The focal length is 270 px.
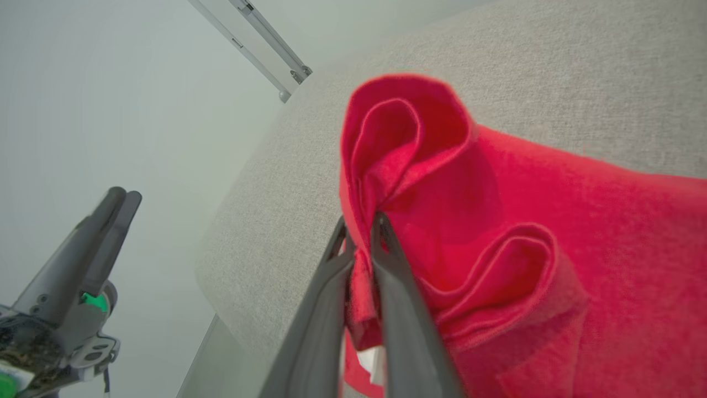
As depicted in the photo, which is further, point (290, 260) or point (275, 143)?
point (275, 143)

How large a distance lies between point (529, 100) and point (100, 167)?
771 millimetres

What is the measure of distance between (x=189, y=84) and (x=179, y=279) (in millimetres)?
509

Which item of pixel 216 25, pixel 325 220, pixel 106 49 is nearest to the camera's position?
pixel 325 220

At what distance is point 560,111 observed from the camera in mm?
177

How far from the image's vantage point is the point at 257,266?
0.321 m

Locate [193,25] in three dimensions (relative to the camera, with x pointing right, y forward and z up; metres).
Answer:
(-0.442, 0.728, 0.474)

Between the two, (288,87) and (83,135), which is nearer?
(83,135)

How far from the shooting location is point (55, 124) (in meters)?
0.513

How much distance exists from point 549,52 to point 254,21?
2.994ft

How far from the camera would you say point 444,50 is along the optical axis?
298 mm

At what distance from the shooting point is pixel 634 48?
0.168m

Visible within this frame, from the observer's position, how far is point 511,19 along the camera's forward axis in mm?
263

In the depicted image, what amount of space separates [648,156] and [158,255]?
80.7 centimetres

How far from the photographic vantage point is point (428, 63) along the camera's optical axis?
0.301 metres

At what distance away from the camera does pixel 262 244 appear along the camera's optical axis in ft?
1.095

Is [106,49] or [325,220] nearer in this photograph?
[325,220]

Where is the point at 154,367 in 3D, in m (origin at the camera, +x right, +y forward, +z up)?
(-0.473, 0.620, -0.407)

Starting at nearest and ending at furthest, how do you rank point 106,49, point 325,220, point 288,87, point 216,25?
1. point 325,220
2. point 106,49
3. point 216,25
4. point 288,87

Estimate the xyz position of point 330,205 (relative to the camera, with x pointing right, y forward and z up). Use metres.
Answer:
(-0.024, 0.282, -0.009)

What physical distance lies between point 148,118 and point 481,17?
721mm

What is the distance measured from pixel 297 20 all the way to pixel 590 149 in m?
0.879

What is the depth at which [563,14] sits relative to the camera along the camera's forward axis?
0.225m
